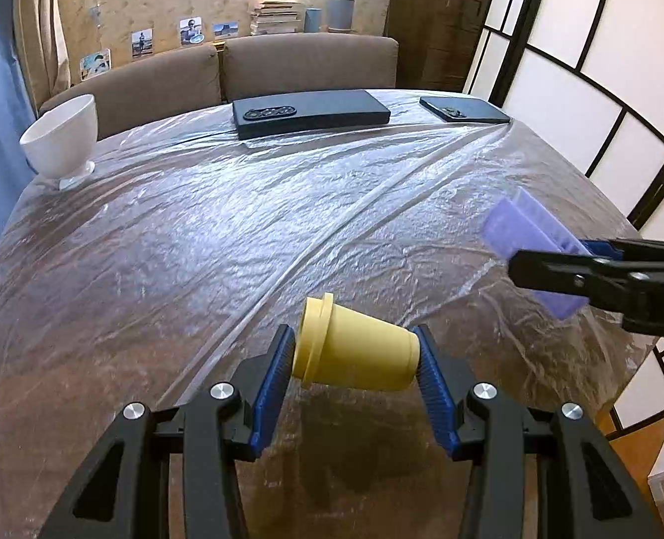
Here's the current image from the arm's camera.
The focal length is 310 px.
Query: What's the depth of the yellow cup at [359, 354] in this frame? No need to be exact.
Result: Close to 0.10m.
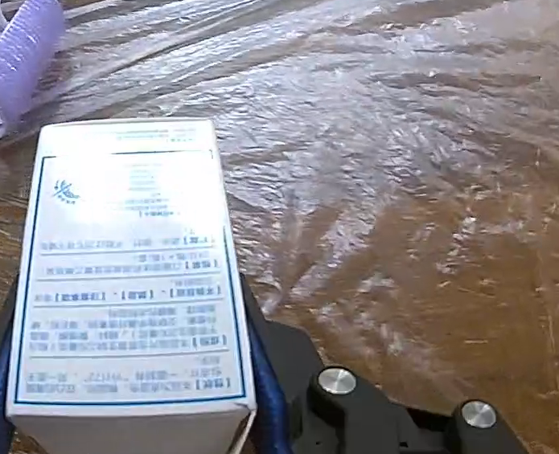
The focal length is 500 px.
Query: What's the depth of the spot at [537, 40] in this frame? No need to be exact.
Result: Close to 0.21m.
